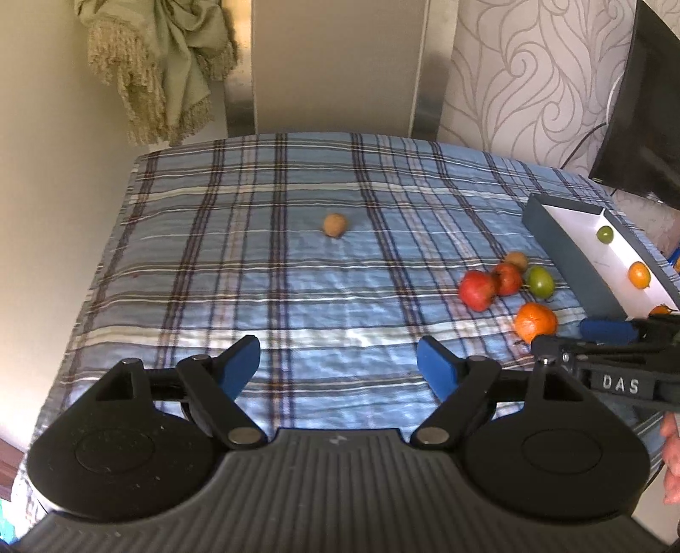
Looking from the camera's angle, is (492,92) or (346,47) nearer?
(346,47)

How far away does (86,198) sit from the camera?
31.1cm

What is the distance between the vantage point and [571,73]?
18.92 inches

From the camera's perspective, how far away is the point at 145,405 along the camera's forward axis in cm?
6.4

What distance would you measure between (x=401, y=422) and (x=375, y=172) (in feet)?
1.056

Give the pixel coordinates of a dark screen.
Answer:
(646,106)

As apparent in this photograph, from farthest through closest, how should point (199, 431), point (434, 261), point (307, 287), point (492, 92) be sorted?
point (492, 92)
point (434, 261)
point (307, 287)
point (199, 431)

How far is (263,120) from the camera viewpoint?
20.18 inches

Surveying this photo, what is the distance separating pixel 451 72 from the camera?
0.509 m

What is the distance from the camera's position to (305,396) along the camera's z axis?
0.623 ft

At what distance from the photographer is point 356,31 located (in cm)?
41.6

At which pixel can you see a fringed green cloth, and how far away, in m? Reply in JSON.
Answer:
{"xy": [157, 64], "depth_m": 0.285}

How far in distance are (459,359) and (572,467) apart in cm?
6.7

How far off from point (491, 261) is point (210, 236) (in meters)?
0.288

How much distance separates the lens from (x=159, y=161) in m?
0.382

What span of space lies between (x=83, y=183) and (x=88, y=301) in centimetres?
17.1

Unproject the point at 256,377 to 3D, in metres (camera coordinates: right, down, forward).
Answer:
(-0.055, 0.074, 0.198)

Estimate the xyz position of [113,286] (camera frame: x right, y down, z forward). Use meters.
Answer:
(-0.219, 0.019, 0.250)

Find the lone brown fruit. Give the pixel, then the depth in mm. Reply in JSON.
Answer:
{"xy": [335, 224], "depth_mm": 305}

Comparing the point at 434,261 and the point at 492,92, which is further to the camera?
the point at 492,92
